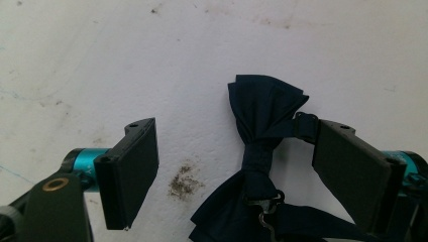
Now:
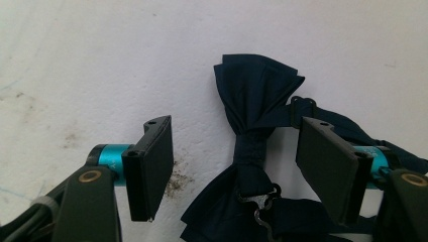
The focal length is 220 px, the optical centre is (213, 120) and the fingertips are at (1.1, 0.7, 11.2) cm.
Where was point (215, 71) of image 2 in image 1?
[229, 88]
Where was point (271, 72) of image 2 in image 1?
[278, 90]
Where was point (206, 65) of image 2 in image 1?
[221, 83]
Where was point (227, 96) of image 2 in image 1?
[238, 110]
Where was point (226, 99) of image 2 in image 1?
[237, 112]
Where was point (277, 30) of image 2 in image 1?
[285, 56]
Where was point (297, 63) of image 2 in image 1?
[302, 84]
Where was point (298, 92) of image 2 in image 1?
[303, 109]
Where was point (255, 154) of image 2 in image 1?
[262, 161]
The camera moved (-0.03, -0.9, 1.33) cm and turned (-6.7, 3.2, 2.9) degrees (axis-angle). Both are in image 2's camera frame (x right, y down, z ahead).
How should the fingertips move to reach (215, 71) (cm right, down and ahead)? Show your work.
Same point in image 1: (229, 88)
Lens distortion: small
With the camera's turn undone = (229, 88) rotated by (6.7, -3.2, -2.9) degrees = (215, 61)
Disparity in y = 61 - 71 = -10 px
Pixels from centre = 61 - 120 = -59 px
Depth = (focal length * move down - pixels from centre * move ahead) / disparity = (220 * (-0.9) - (-59) * 1.33) / (-10) = (-198 - (-78.47)) / (-10) = -119.53 / (-10) = 12.0 cm
Right of the camera = (x - centre x) * depth / focal length = (215 - 213) * 12.0 / 220 = 0.1 cm
Down from the camera = (y - centre y) * depth / focal length = (71 - 120) * 12.0 / 220 = -2.7 cm
From the fingertips = (right, down, depth) - fingertips = (0.1, -2.7, 12.0) - (1.1, 0.7, 11.2) = (-1.0, -3.4, 0.8) cm
Would the fingertips close on that exact spot? no
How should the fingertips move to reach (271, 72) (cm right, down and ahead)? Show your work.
Same point in image 1: (278, 90)
Lens distortion: small
With the camera's turn undone = (278, 90) rotated by (6.7, -3.2, -2.9) degrees = (264, 61)
Disparity in y = 61 - 72 = -11 px
Pixels from centre = 61 - 120 = -59 px
Depth = (focal length * move down - pixels from centre * move ahead) / disparity = (220 * (-0.9) - (-59) * 1.33) / (-11) = (-198 - (-78.47)) / (-11) = -119.53 / (-11) = 10.9 cm
Right of the camera = (x - centre x) * depth / focal length = (271 - 213) * 10.9 / 220 = 2.9 cm
Down from the camera = (y - centre y) * depth / focal length = (72 - 120) * 10.9 / 220 = -2.4 cm
From the fingertips = (right, down, depth) - fingertips = (2.9, -2.4, 10.9) - (1.1, 0.7, 11.2) = (1.8, -3.1, -0.3) cm
Would the fingertips close on that exact spot? no
